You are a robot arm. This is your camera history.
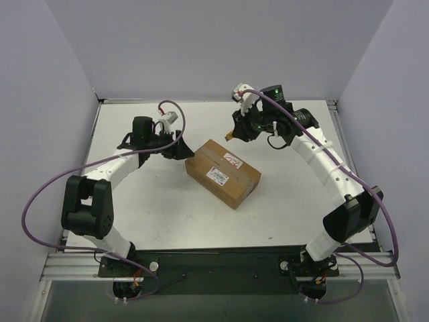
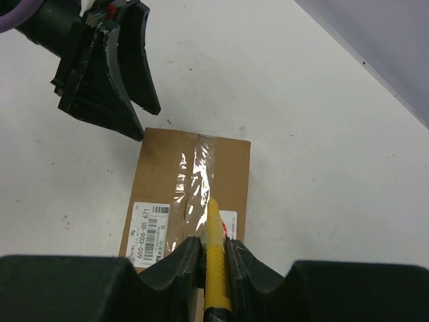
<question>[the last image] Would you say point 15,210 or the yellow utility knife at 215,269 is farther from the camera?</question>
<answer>Point 15,210, it's more distant.</answer>
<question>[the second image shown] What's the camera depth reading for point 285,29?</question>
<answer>That's 50.7 centimeters.</answer>
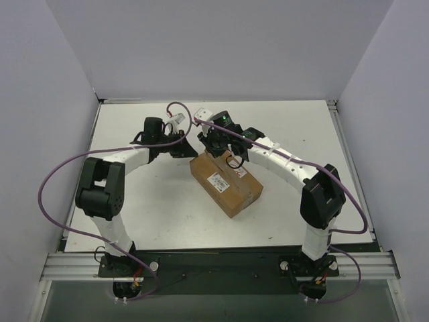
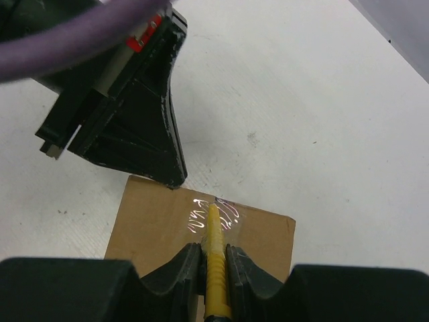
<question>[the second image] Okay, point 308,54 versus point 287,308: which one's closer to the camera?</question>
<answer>Point 287,308.</answer>
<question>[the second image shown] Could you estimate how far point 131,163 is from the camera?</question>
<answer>43.8 centimeters, roughly.</answer>
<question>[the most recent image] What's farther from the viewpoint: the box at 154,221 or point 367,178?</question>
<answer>Looks like point 367,178.</answer>
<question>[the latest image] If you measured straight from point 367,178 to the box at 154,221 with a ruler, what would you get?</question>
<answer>Best guess: 26.8 centimeters.</answer>
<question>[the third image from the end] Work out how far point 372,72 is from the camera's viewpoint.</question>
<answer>It's roughly 47.4 centimeters from the lens.</answer>
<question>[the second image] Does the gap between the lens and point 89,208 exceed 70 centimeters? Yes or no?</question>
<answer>no</answer>
